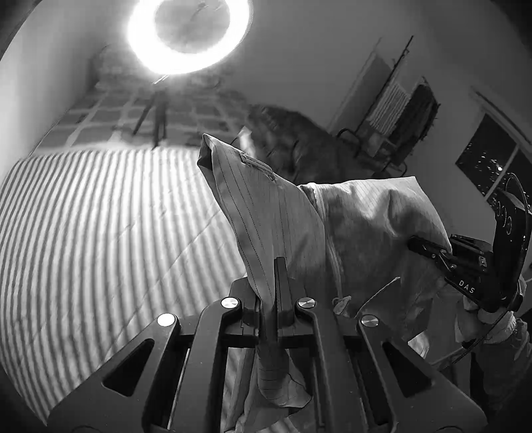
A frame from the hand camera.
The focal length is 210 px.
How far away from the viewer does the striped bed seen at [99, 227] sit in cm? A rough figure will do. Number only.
26
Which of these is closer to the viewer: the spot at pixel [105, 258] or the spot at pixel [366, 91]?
spot at pixel [105, 258]
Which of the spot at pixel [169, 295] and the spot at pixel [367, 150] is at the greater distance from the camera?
spot at pixel [367, 150]
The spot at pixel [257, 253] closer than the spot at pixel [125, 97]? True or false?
True.
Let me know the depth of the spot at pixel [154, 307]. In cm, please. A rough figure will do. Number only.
23
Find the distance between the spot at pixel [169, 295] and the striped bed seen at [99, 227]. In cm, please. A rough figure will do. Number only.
17
